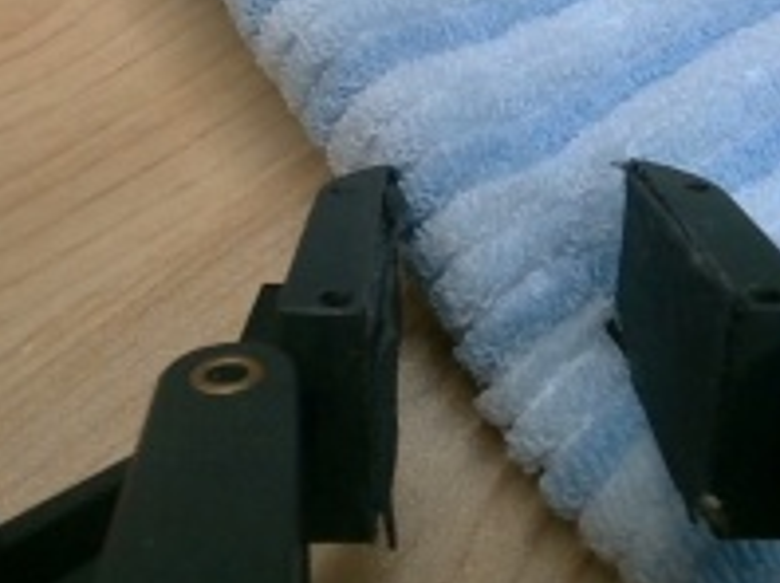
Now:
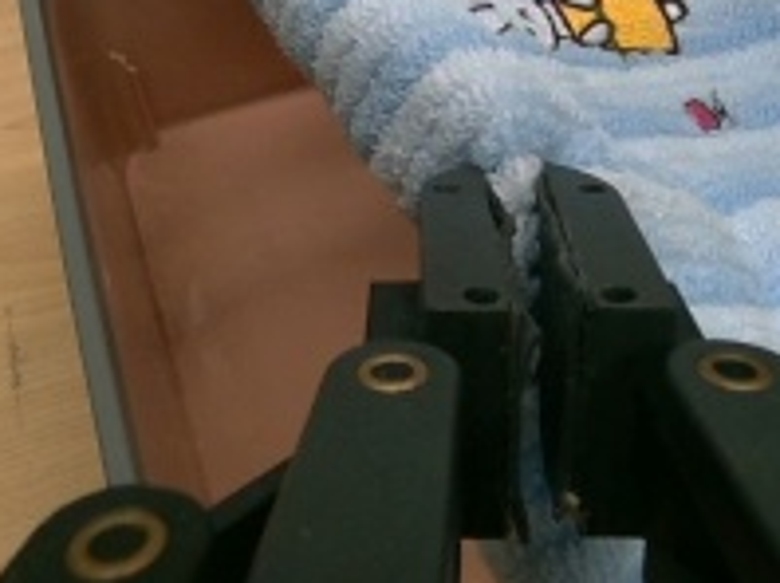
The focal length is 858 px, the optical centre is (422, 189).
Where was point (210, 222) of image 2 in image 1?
out of view
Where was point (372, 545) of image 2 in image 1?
on the gripper
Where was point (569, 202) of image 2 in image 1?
on the gripper
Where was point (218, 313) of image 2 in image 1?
out of view
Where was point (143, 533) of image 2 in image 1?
on the gripper
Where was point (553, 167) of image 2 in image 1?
moved
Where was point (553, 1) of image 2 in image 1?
moved
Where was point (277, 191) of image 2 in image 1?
out of view
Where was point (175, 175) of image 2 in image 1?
out of view
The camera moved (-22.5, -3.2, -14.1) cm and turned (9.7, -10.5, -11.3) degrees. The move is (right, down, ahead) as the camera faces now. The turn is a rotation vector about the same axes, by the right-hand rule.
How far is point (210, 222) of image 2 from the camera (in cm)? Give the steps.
Match in image 1: out of view, so can't triangulate
Estimated depth ≈ 27.9 cm
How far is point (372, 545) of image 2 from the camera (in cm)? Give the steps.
Match in image 1: it moves with the camera, so can't triangulate
Estimated depth ≈ 5.2 cm
